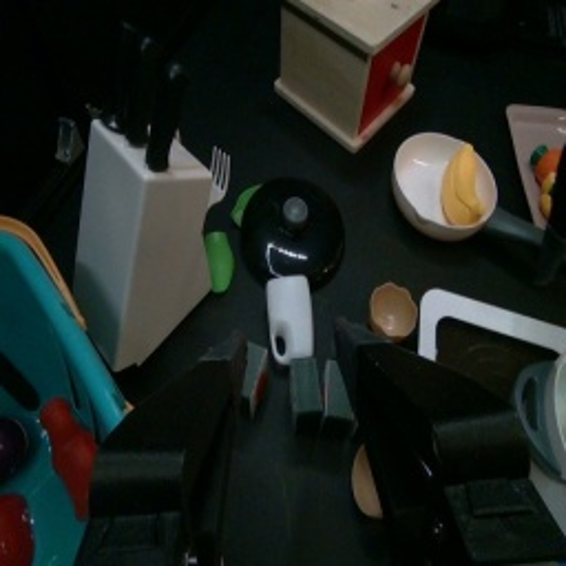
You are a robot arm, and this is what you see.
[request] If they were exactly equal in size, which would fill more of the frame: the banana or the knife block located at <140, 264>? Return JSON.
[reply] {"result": "the knife block"}
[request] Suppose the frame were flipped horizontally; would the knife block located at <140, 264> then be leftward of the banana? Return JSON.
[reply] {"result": "no"}
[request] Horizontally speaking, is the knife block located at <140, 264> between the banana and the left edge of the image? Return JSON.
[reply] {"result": "yes"}
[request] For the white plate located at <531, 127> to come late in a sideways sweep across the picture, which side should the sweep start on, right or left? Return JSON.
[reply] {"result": "left"}
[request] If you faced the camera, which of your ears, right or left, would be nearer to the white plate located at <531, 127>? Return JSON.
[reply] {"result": "left"}
